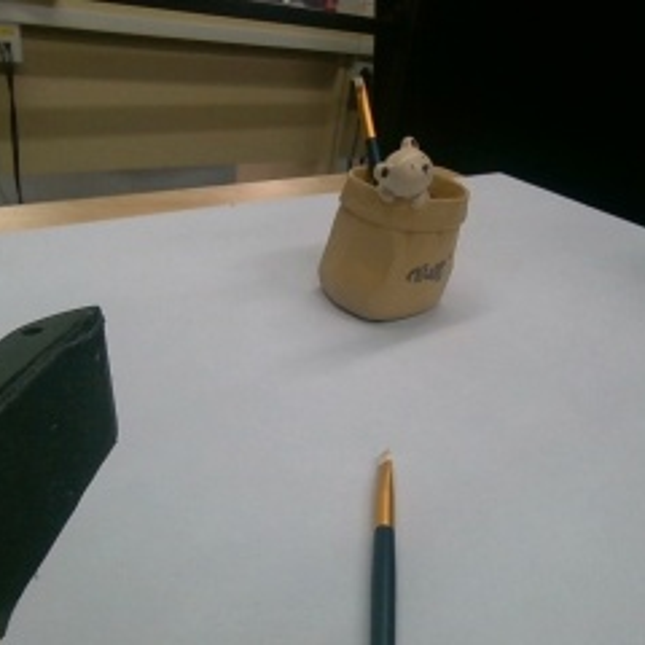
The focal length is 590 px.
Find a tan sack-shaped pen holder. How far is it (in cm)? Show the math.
Location: (393, 237)
Edges: (332, 226), (452, 256)
Size in the image = √((452 - 332)² + (256 - 226)²) = 124 px
Real size ≈ 7.5 cm
Depth = focal length · real size / size in the image = 590 · 7.5 / 124 = 35.7 cm
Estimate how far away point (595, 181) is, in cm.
122.7
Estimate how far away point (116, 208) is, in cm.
50.1
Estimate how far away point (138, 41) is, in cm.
150.1
